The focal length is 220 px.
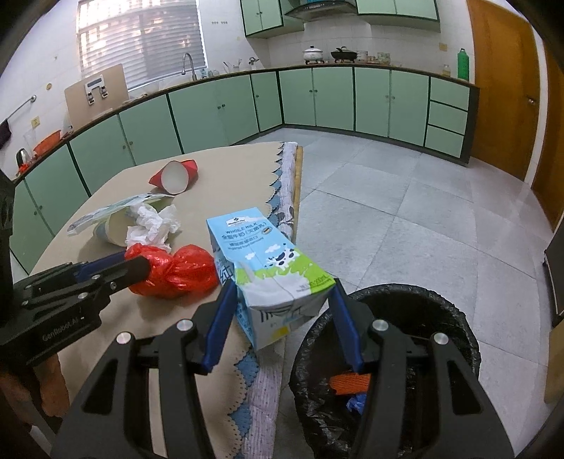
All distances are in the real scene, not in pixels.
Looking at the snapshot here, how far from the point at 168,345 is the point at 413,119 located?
2.12 meters

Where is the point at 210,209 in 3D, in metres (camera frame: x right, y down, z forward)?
(-0.093, -0.027, 0.265)

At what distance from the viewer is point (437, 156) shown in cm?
151.0

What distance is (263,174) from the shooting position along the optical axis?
1.023ft

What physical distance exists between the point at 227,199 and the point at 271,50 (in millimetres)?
3230

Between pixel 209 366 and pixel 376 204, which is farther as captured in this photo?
pixel 376 204

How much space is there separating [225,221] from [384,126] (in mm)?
2086

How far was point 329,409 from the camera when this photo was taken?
0.823 feet

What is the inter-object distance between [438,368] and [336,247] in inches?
33.54

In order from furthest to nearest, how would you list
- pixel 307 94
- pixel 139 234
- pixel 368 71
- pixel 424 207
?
pixel 307 94
pixel 368 71
pixel 424 207
pixel 139 234

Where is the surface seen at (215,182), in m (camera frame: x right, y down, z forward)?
(-0.107, -0.075, 0.321)

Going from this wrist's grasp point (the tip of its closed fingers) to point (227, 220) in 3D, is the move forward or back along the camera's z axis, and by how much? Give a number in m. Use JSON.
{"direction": "forward", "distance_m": 0.042}

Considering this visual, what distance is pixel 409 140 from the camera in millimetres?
1629

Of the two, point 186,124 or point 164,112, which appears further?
point 186,124

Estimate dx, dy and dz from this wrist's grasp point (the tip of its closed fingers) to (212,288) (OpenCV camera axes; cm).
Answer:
(-6.1, 1.2, 4.1)

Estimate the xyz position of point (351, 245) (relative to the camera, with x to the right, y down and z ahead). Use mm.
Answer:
(286, 61, 880)

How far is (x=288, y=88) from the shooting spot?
208.3 cm

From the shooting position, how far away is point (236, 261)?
5.22 inches

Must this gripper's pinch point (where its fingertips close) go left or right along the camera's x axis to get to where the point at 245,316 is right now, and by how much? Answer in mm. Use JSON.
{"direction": "left", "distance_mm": 22}

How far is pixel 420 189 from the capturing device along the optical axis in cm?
114.9

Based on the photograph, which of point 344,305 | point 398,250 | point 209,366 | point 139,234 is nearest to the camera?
point 209,366

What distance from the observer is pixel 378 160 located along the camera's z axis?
1489 mm

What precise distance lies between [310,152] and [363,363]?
1800mm

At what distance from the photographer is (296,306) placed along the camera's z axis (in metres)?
0.10

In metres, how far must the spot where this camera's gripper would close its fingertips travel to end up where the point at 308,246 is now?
0.78

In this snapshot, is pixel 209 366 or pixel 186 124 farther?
pixel 186 124

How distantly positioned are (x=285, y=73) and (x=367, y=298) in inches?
97.81
